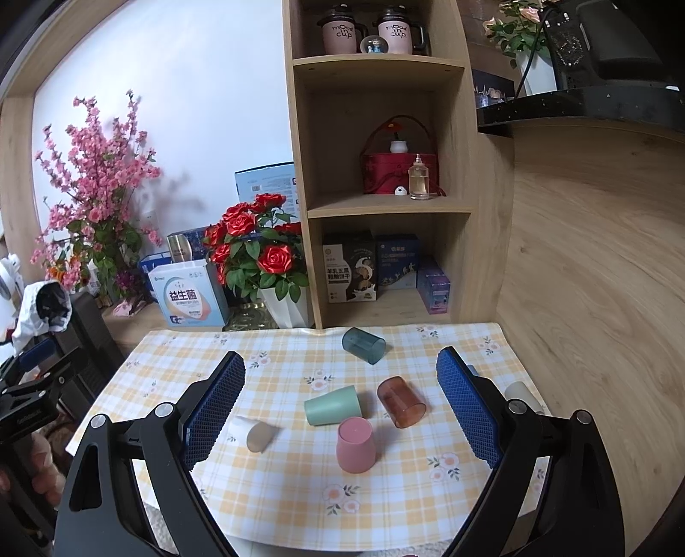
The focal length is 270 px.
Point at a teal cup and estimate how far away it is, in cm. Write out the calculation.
Position in the image: (364, 345)
Edge pixels: (344, 334), (384, 355)
Apparent span = √((384 − 344)² + (355 − 334)²) = 45 px
Actual span ≈ 11.3 cm
Depth = focal length × actual span / apparent span = 270 × 11.3 / 45 = 67.8 cm
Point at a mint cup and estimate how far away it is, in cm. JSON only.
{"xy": [333, 405], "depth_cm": 46.4}
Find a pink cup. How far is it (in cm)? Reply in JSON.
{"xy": [355, 445], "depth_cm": 34.0}
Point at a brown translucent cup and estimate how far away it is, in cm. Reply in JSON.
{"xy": [401, 401], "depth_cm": 44.9}
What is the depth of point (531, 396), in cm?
39.3
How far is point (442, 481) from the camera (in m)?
0.337
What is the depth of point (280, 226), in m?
0.701
